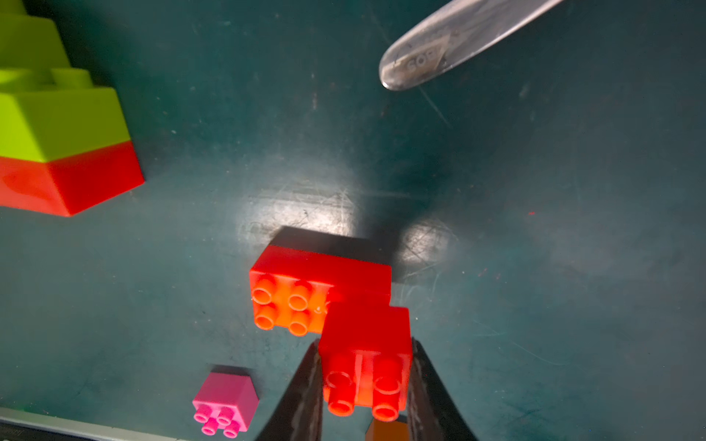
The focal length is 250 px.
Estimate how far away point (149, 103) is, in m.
0.102
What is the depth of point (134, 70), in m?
0.096
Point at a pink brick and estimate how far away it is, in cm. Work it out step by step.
Location: (226, 400)
Edge pixels: (192, 401), (256, 409)
Apparent size = sqrt((256 - 192)^2 + (409 - 401)^2) = 64 px
Physical size: about 4.3 cm
Distance = focal length * physical size / apparent size = 250 * 4.3 / 64 = 16.8 cm
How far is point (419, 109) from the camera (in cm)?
9.2
